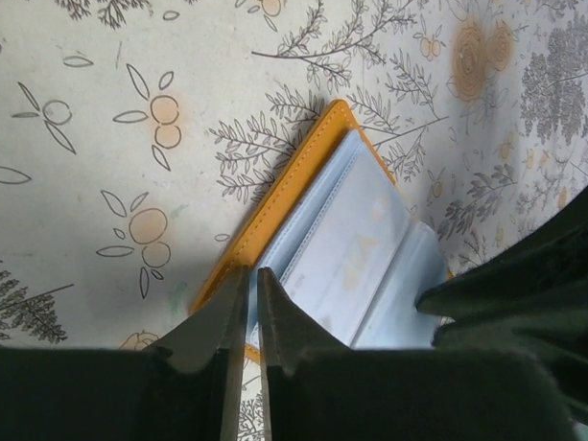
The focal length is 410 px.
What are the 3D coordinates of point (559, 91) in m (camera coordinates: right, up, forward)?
(0.215, 0.105, 0.353)

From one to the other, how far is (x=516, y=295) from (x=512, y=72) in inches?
6.12

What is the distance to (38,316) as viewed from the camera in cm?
10.9

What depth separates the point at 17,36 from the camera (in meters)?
0.10

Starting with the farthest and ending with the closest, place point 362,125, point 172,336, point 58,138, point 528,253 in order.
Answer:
1. point 528,253
2. point 362,125
3. point 58,138
4. point 172,336

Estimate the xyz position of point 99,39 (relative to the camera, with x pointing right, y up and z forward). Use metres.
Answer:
(-0.054, 0.050, 0.110)

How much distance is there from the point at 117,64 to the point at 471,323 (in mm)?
184

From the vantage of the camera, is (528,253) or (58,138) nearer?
(58,138)

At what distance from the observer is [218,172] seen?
142mm

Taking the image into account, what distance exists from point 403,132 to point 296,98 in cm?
7.5

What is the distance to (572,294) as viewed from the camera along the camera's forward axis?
0.19 meters

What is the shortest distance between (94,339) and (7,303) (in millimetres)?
27

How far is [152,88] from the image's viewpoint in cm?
12.2

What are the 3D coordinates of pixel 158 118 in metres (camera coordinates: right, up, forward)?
(-0.042, 0.032, 0.125)

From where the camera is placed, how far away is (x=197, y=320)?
92 millimetres

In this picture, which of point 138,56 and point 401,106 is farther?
point 401,106

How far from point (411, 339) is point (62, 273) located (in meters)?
0.18

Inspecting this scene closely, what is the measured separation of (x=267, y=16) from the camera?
5.81 inches

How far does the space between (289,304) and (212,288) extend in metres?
0.05

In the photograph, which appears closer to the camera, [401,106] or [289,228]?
[289,228]

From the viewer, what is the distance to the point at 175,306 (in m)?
0.14

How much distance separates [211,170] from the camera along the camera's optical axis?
14.0 centimetres

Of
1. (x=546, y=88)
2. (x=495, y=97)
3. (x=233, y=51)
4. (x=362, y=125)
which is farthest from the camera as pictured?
(x=546, y=88)
